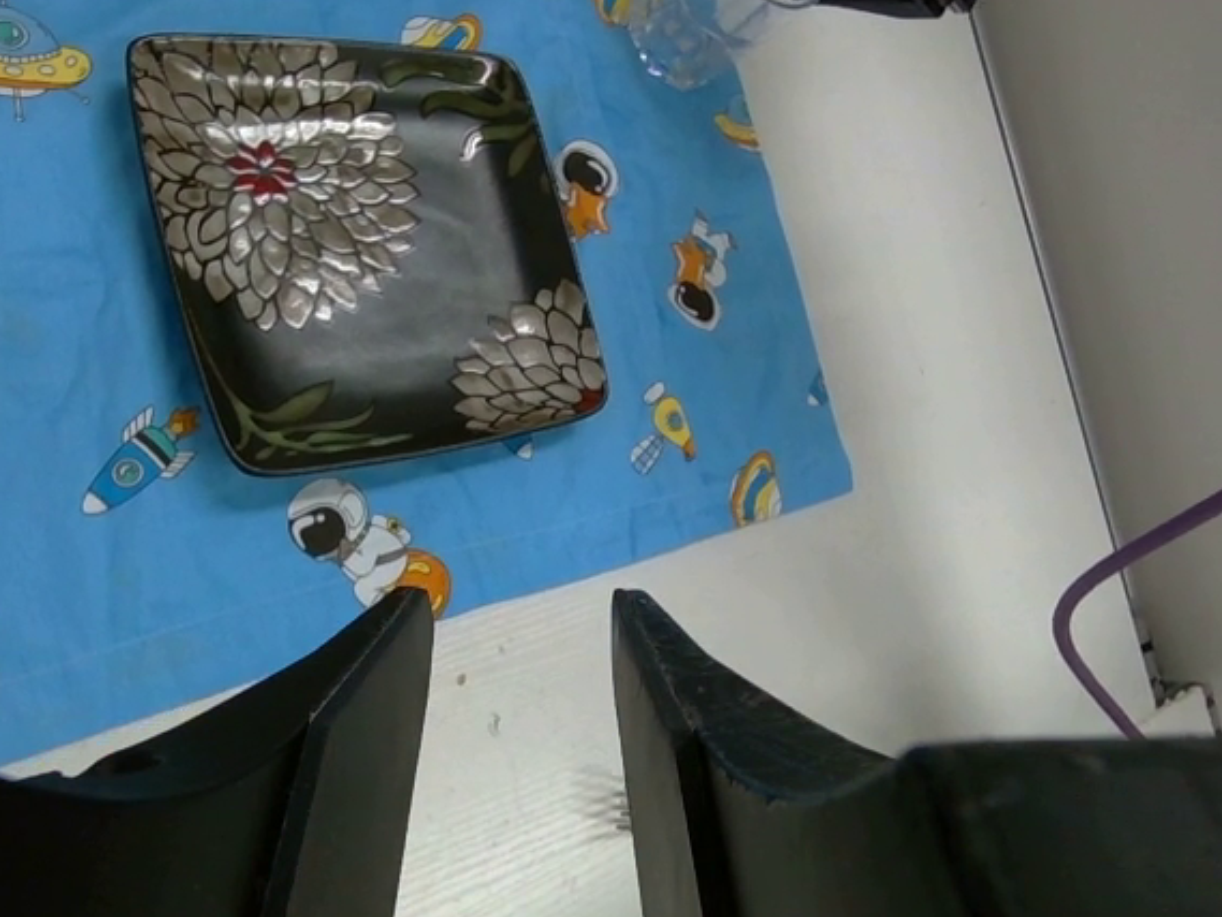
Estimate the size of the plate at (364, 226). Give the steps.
Actual span: about 19.3 cm
Opposite edges: (322, 42), (417, 455)
Span in pixels = sqrt((417 - 322)^2 + (455 - 42)^2) = 424 px
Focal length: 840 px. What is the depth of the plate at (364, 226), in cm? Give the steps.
Depth = focal length * actual span / span in pixels = 840 * 19.3 / 424 = 38.2 cm
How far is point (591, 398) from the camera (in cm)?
41.8
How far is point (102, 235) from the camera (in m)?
0.34
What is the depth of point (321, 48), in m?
0.38
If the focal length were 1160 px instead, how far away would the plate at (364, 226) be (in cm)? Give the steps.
Depth = focal length * actual span / span in pixels = 1160 * 19.3 / 424 = 52.8 cm
